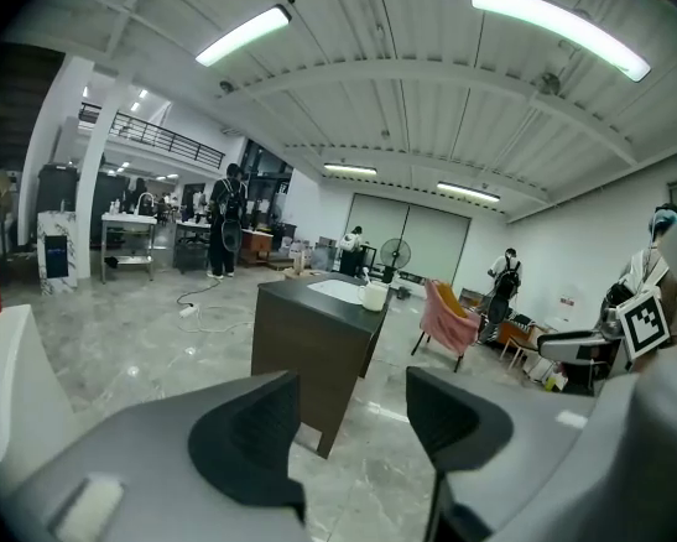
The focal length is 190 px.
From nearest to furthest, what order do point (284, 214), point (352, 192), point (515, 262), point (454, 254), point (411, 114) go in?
point (411, 114)
point (515, 262)
point (454, 254)
point (352, 192)
point (284, 214)

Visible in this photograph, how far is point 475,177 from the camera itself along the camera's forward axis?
101.29 inches

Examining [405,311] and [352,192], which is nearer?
[405,311]

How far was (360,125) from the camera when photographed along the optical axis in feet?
8.395

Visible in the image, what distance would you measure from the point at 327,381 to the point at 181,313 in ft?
5.660

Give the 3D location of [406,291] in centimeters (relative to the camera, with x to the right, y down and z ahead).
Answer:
(168.7, 50.3, 443.1)

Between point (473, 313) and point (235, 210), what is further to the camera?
point (235, 210)

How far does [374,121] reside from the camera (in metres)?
2.368

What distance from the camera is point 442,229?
4.161 metres

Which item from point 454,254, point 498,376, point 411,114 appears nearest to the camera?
point 498,376

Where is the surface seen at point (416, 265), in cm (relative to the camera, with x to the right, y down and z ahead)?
(196.0, -15.3, 446.7)

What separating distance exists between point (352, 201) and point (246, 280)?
129.35 inches

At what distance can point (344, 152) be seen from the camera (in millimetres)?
3444

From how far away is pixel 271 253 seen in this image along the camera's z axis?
4.939 metres

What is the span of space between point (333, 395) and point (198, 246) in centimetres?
358.9

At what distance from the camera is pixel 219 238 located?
261.4cm

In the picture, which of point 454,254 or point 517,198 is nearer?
point 517,198

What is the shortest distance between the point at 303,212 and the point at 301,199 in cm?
37.2

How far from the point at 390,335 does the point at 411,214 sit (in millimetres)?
3328

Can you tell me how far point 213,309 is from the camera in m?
1.814

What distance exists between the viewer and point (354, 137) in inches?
117.36

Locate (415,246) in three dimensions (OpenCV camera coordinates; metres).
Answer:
(1.913, -0.622, 4.435)

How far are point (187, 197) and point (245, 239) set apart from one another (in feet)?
4.689
